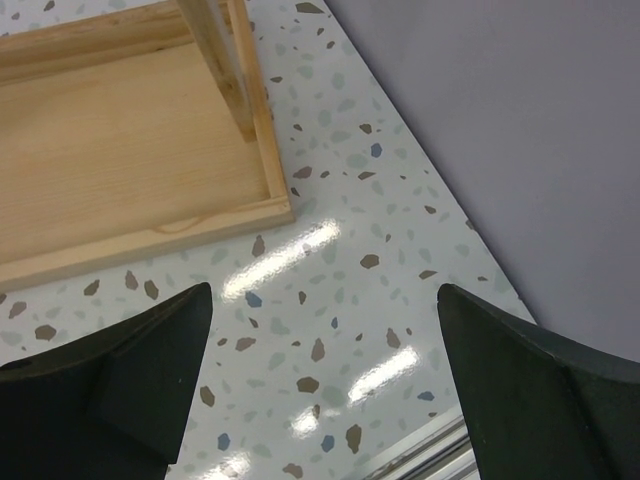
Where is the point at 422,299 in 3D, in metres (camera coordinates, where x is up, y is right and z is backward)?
(-0.054, 0.095, -0.395)

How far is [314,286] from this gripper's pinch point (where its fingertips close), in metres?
0.248

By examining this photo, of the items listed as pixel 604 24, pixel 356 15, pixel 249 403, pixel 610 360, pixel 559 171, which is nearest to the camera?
pixel 610 360

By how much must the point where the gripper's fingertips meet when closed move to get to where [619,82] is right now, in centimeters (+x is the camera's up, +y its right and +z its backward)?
(10.0, 14.7, -4.5)

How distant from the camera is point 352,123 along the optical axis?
1.379ft

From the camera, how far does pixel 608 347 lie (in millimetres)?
321

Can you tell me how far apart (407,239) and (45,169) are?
38.4 cm

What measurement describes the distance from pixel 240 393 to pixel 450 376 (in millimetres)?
206

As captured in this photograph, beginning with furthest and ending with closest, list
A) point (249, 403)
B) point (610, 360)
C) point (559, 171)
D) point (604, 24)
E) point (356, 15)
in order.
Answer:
1. point (356, 15)
2. point (249, 403)
3. point (559, 171)
4. point (604, 24)
5. point (610, 360)

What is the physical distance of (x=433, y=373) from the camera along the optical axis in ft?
1.263

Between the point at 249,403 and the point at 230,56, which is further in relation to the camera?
the point at 249,403

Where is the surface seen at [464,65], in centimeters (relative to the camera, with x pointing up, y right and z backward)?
(13.7, 10.4, -29.6)

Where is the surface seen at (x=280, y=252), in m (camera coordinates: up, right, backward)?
(-0.007, -0.048, -0.401)

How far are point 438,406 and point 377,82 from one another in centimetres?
34.2

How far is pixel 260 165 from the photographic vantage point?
0.408m

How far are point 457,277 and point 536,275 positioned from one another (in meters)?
0.072

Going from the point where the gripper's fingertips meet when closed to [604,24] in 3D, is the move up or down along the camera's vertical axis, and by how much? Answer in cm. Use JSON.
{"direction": "up", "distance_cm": 12.4}

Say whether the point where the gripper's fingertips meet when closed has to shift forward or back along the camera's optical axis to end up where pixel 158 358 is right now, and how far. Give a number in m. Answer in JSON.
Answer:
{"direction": "back", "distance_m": 0.046}

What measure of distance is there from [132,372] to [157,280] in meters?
0.332

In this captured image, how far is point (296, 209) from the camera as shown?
40.7cm

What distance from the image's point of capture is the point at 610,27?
18.4 centimetres

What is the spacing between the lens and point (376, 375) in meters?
0.384

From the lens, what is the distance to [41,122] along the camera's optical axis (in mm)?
412

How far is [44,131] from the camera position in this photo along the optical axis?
0.411 m

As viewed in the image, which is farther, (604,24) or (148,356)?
(604,24)

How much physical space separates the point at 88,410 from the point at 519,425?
0.090 metres

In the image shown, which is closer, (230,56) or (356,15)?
(230,56)
